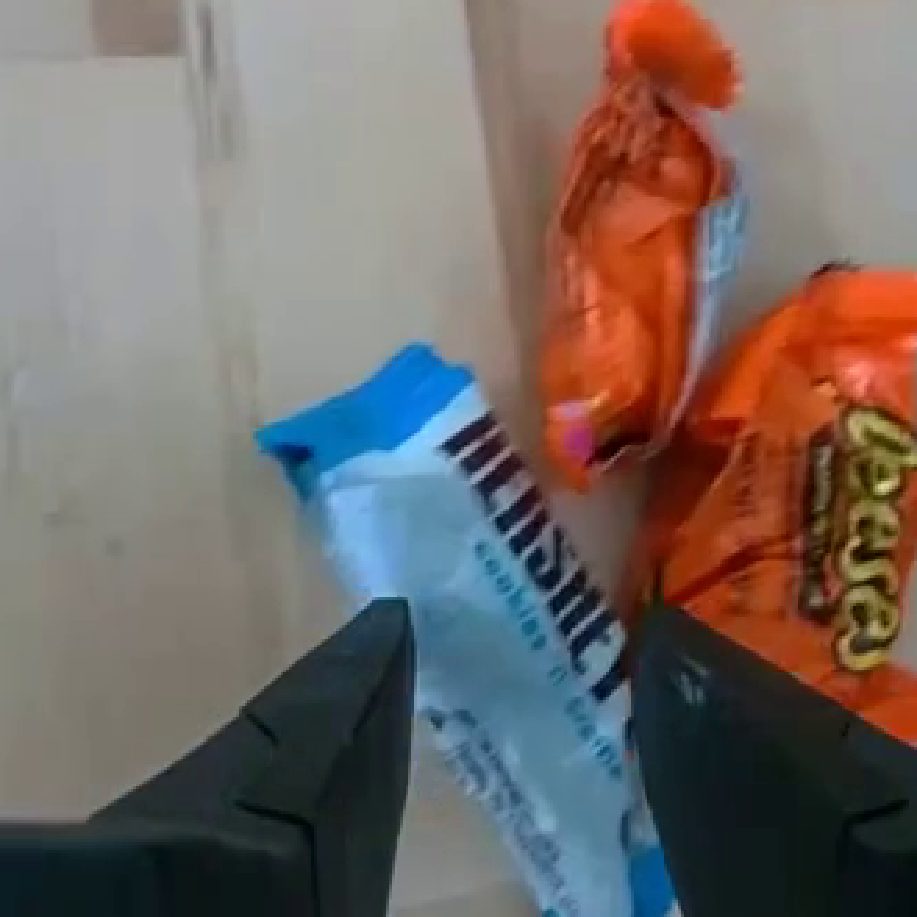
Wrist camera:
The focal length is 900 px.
gripper-frame in-plane end effector move to the white-blue candy near x=498, y=682 = 0.4 cm to the left; 0.7 cm down
